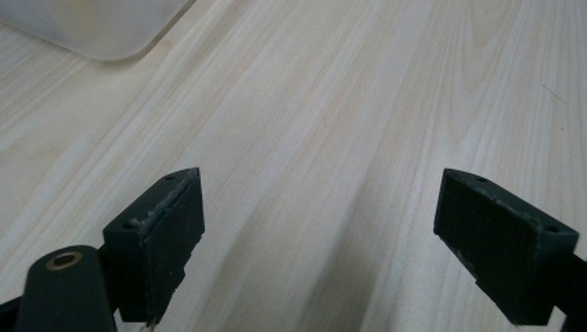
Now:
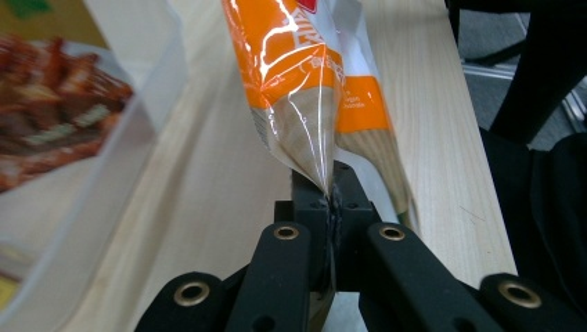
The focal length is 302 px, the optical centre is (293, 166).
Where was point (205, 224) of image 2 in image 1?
[273, 27]
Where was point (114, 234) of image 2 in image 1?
[185, 11]
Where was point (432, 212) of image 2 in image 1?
[510, 81]
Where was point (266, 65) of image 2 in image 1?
out of view
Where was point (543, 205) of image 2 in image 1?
out of view
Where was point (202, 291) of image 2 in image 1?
on the gripper
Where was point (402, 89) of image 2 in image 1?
out of view
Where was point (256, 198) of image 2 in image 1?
[328, 20]
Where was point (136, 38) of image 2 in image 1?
out of view
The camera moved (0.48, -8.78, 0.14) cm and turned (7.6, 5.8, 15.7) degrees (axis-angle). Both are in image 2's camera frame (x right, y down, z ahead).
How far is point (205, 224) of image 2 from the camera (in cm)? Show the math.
Same point in image 1: (273, 27)
Lens distortion: small
Corrected for the turn = (273, 27) rotated by (-7.6, -5.8, -15.7) degrees = (213, 85)
Disparity in y = 85 − 224 = -139 px
Pixels from centre = 85 − 166 = -81 px
Depth = (focal length × move down − pixels from centre × move ahead) ÷ disparity = (302 × (-8.78) − (-81) × 0.14) ÷ (-139) = (-2651.56 − (-11.34)) ÷ (-139) = -2640.22 ÷ (-139) = 19.0 cm
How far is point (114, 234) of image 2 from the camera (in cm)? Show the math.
Same point in image 1: (185, 11)
Lens distortion: small
Corrected for the turn = (185, 11) rotated by (-7.6, -5.8, -15.7) degrees = (123, 90)
Disparity in y = 90 − 234 = -144 px
Pixels from centre = 90 − 166 = -76 px
Depth = (focal length × move down − pixels from centre × move ahead) ÷ disparity = (302 × (-8.78) − (-76) × 0.14) ÷ (-144) = (-2651.56 − (-10.64)) ÷ (-144) = -2640.92 ÷ (-144) = 18.3 cm
